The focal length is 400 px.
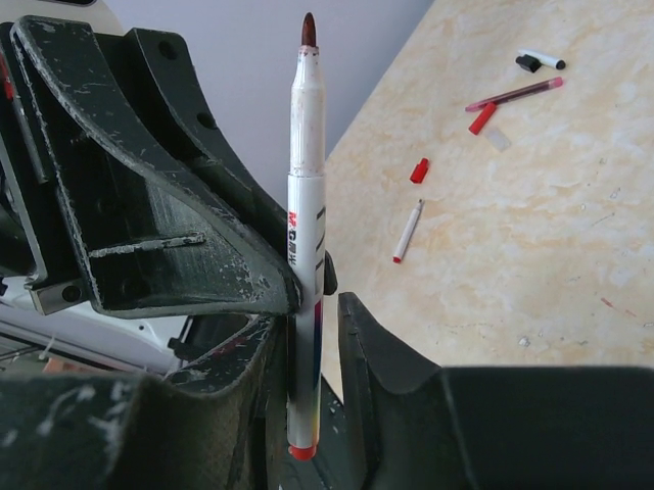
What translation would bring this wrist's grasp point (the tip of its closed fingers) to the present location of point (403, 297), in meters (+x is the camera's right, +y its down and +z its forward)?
(0.089, 0.035, 0.301)

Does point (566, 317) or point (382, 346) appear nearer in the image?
point (382, 346)

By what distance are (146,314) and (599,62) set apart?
1.585ft

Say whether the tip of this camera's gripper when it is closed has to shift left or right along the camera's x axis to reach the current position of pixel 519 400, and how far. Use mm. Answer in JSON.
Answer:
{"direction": "right", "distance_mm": 20}

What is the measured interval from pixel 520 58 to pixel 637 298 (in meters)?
0.330

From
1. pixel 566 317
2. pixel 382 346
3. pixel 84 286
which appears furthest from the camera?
pixel 566 317

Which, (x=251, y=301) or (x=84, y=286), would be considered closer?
(x=251, y=301)

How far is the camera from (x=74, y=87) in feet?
0.399

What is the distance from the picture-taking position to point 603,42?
0.413 m

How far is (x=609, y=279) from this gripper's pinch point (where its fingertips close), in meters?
0.268

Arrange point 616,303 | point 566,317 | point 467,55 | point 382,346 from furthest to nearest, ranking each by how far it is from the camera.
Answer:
point 467,55 → point 566,317 → point 616,303 → point 382,346

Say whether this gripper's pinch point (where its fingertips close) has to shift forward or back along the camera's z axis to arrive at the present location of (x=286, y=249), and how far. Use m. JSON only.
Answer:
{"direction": "back", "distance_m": 0.029}

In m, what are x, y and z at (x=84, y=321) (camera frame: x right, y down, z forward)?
(-0.440, 0.132, 0.720)

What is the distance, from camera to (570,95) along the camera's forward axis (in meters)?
0.411

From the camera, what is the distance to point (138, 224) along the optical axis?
0.139 metres

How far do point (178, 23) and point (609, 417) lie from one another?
0.758 m

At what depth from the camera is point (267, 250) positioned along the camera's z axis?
0.110 m

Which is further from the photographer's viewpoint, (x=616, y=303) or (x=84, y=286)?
(x=616, y=303)

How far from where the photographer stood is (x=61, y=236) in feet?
0.474

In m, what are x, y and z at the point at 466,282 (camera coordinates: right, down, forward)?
(0.139, 0.034, 0.398)

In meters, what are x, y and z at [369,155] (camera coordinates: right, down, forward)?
(0.069, -0.150, 0.648)

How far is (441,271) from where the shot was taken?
0.427m

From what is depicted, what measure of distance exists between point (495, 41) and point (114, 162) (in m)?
0.573

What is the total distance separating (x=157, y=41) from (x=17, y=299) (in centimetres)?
41.9

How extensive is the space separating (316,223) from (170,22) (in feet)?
2.238

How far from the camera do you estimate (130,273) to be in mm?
145

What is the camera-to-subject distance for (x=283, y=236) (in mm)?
121
